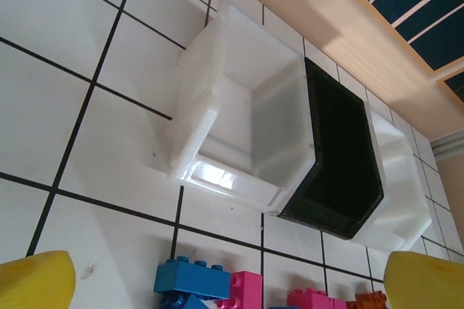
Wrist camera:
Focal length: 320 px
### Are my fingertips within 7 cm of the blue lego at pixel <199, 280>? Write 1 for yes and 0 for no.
0

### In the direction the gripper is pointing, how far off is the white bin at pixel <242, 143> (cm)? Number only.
25.4

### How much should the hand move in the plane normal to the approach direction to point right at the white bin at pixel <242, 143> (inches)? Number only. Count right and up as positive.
(0.7, -3.1)

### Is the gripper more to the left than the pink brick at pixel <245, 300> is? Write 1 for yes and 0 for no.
1

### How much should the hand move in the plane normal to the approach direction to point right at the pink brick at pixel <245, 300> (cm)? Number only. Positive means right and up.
(1.5, -14.1)

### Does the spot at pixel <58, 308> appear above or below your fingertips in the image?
below

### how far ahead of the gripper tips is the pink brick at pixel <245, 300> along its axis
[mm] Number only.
99

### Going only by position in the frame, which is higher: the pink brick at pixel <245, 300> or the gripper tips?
the gripper tips

